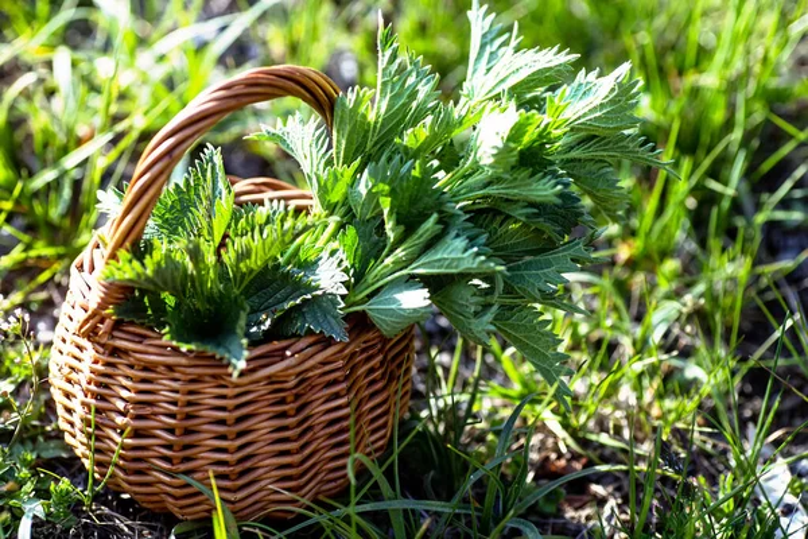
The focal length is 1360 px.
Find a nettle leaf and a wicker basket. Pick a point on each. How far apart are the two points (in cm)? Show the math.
Nettle leaf: at (399, 92), depth ≈ 79.7 cm
Wicker basket: at (195, 390), depth ≈ 74.2 cm
Difference in the image plane ≈ 20.3 cm
Depth difference = 79.7 - 74.2 = 5.5 cm
Straight-line distance = sqrt(difference in the image plane^2 + depth difference^2) = sqrt(20.3^2 + 5.5^2) = 21.0 cm
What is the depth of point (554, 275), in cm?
78.4
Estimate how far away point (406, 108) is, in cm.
80.3
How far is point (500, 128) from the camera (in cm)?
75.6
